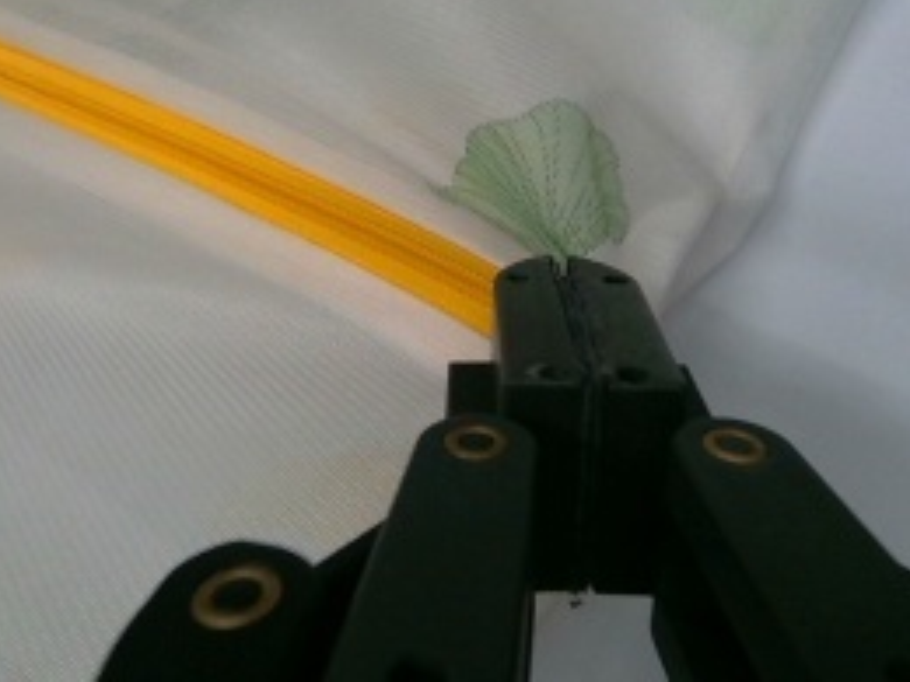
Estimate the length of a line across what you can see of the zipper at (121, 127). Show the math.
Actual size ≈ 1.5 cm
Edges: (112, 148), (137, 94)
Size in the image = √((137 - 112)² + (148 - 94)²) = 60 px
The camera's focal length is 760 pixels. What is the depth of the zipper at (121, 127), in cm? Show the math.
Depth = focal length · actual size / size in the image = 760 · 1.5 / 60 = 19.0 cm
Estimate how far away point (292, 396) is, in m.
0.15
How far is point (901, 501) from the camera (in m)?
0.14
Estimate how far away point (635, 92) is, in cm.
16.9
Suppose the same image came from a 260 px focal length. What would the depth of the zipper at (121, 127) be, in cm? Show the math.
Depth = focal length · actual size / size in the image = 260 · 1.5 / 60 = 6.5 cm
